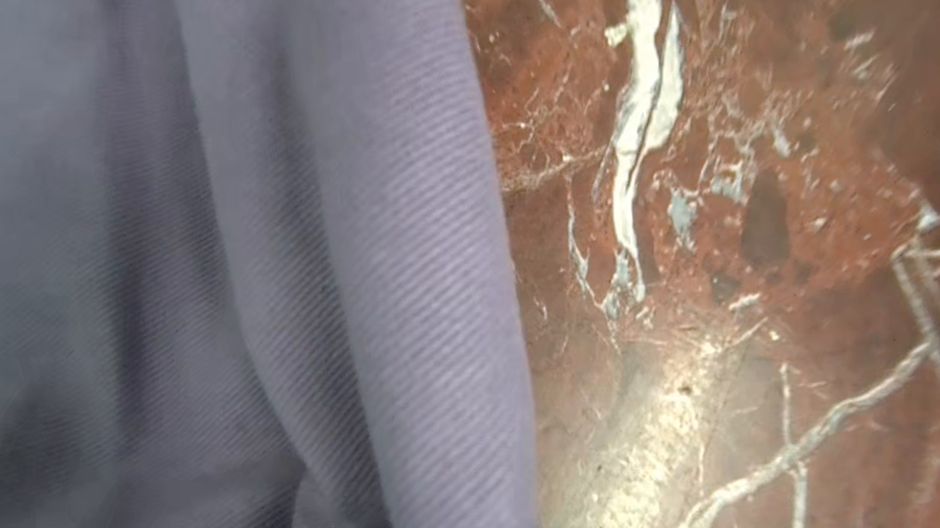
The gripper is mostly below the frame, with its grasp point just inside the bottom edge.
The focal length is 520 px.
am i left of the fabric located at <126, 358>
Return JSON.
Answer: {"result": false}
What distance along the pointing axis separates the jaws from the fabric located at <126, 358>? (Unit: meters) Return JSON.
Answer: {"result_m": 0.030}
